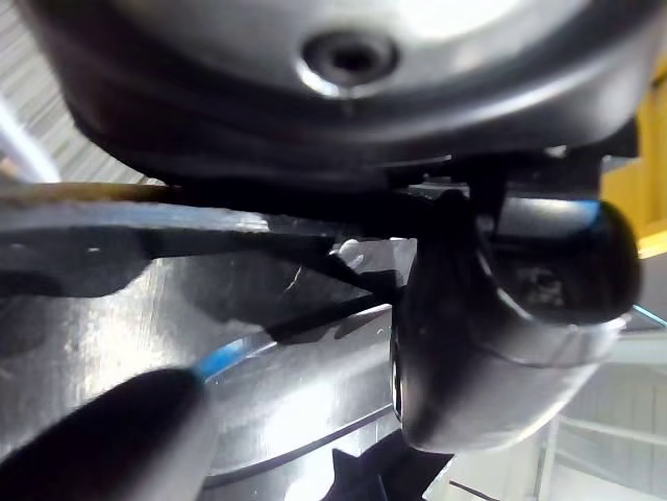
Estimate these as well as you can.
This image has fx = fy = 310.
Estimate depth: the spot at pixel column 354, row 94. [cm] 4.8
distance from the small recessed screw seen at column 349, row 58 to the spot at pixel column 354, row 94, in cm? 0.6
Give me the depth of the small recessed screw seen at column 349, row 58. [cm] 4.3
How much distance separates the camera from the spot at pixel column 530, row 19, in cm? 3.8
